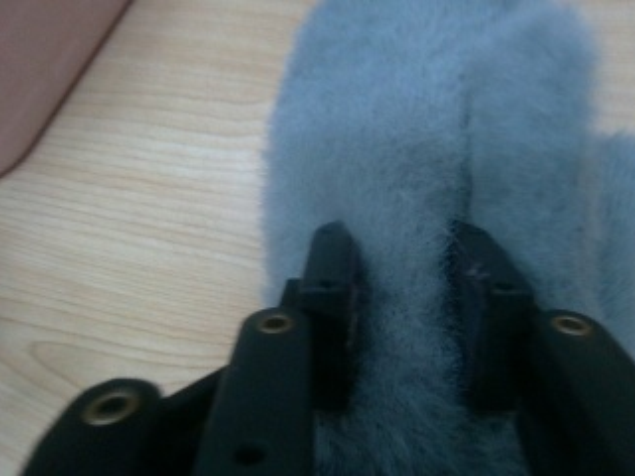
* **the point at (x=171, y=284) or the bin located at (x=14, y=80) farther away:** the bin located at (x=14, y=80)
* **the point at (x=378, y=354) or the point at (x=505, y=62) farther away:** the point at (x=505, y=62)
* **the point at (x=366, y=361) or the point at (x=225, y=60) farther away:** the point at (x=225, y=60)
